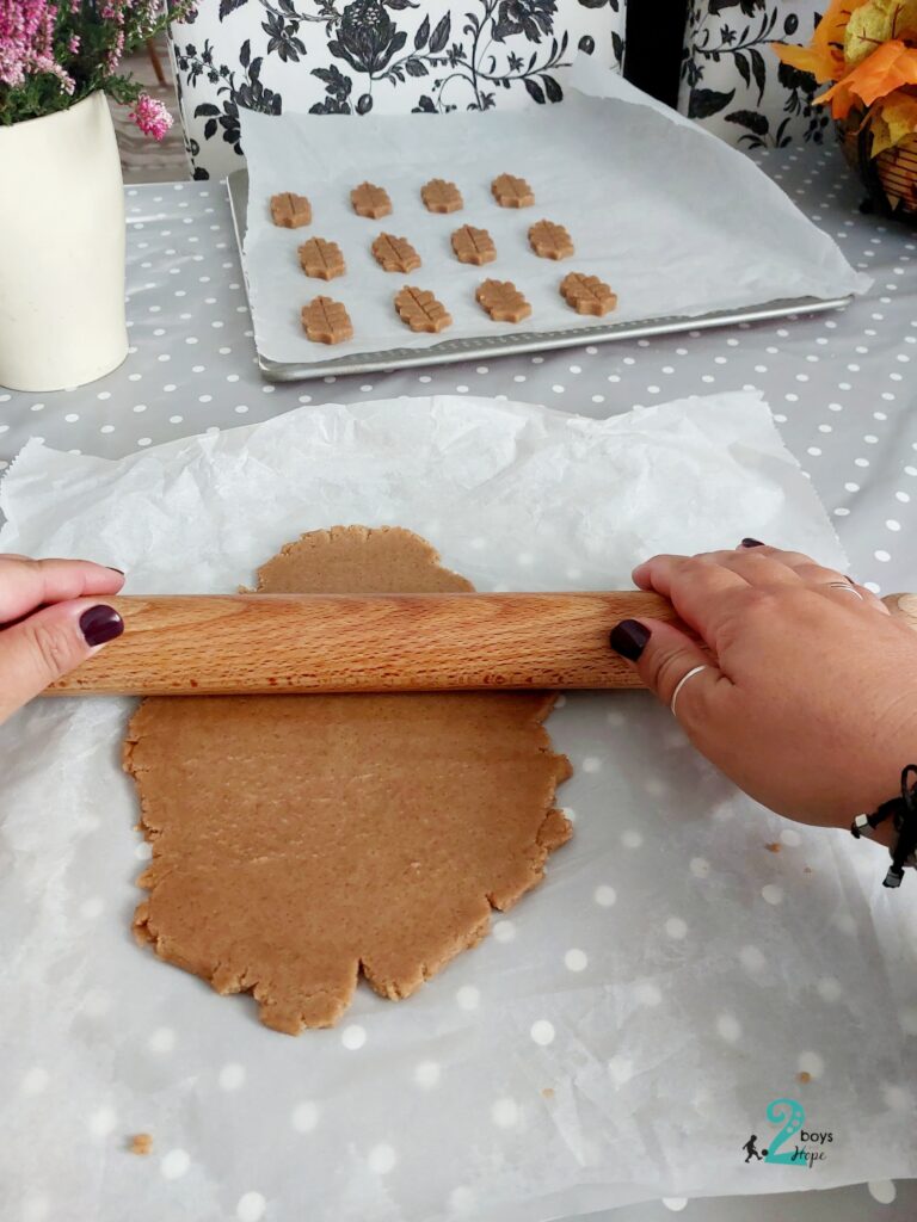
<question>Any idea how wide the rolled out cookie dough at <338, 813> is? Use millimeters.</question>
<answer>200 mm</answer>
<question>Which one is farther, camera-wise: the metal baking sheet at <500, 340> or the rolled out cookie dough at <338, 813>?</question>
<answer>the metal baking sheet</answer>
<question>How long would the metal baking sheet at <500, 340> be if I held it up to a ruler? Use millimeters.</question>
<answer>409 mm</answer>
